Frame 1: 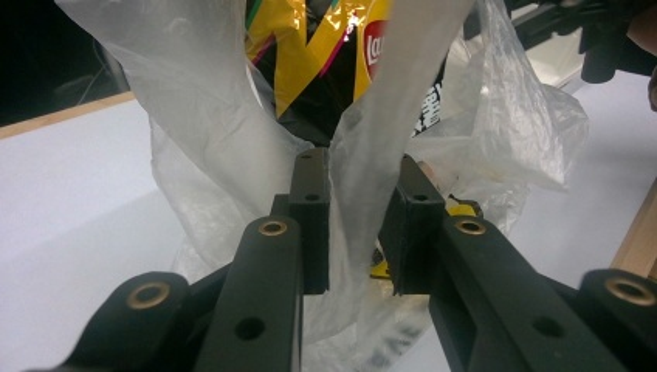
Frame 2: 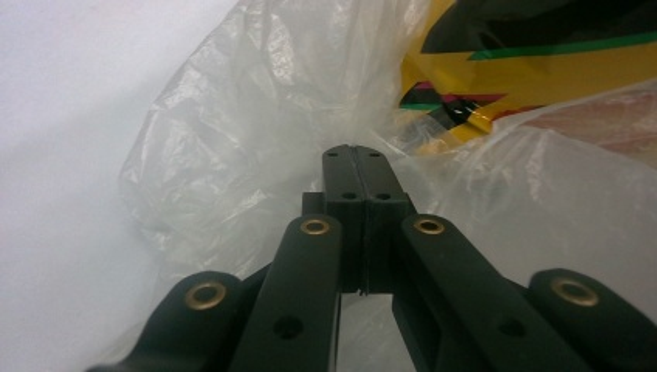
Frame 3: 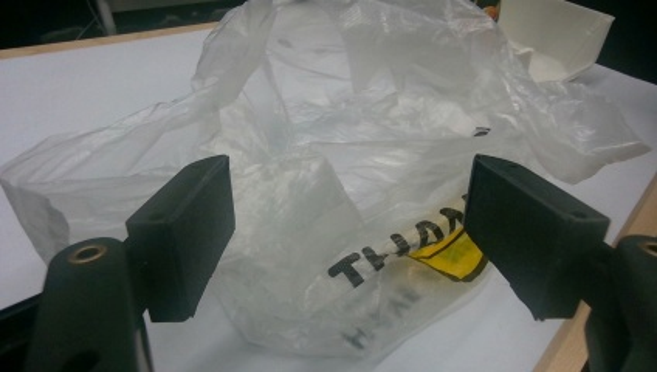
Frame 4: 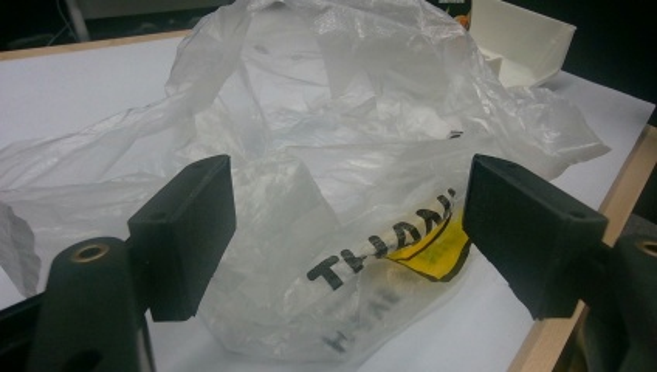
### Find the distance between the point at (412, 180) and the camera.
The camera is 20.1 centimetres from the point at (412, 180).

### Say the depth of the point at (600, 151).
About 21.0 centimetres from the camera.

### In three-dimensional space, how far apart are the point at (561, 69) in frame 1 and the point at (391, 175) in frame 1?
Best guess: 56.0 centimetres.

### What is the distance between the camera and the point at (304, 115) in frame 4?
Somewhere near 34.7 centimetres.

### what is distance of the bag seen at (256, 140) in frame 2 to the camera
12.3 centimetres from the camera.

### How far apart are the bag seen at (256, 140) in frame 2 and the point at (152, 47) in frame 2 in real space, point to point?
About 6.8 centimetres apart.

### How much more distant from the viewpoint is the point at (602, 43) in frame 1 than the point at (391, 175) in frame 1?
18.1 centimetres more distance.

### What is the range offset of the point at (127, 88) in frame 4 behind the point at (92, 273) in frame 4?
That's about 28.6 centimetres.

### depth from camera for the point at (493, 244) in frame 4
It's roughly 9.7 centimetres from the lens.

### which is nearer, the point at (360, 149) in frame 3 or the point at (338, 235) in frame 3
The point at (338, 235) in frame 3 is in front.

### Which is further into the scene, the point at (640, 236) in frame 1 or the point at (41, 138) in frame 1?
The point at (41, 138) in frame 1, by depth.

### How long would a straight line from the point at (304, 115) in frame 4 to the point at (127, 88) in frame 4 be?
Estimated: 18.6 centimetres.

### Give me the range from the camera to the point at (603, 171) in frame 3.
Looks like 35.1 centimetres.

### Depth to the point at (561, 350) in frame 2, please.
Looks like 4.6 centimetres.

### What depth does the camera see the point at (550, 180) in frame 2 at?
Close to 13.5 centimetres.

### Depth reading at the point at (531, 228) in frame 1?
Somewhere near 29.4 centimetres.

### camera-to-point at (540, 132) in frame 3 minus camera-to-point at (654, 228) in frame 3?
That's about -8.6 centimetres.

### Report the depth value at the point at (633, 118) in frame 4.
About 49.4 centimetres from the camera.

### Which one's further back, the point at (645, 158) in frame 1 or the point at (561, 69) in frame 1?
That's the point at (561, 69) in frame 1.

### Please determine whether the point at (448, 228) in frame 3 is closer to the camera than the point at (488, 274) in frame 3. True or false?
true

